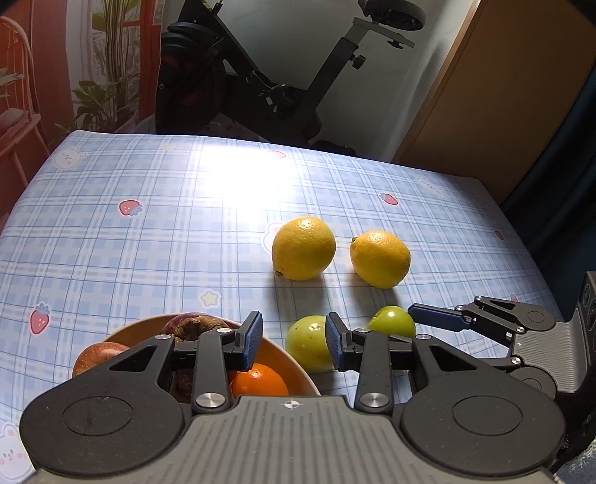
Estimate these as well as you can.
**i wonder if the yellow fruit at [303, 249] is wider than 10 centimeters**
No

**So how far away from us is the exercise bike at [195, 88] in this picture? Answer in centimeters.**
The depth is 89.3 centimeters.

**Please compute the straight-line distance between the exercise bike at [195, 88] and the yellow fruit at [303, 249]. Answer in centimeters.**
My estimate is 98.5 centimeters.

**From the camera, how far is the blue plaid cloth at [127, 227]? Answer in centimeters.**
It's about 24.7 centimeters away.

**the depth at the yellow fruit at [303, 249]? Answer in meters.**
About 0.227 meters.

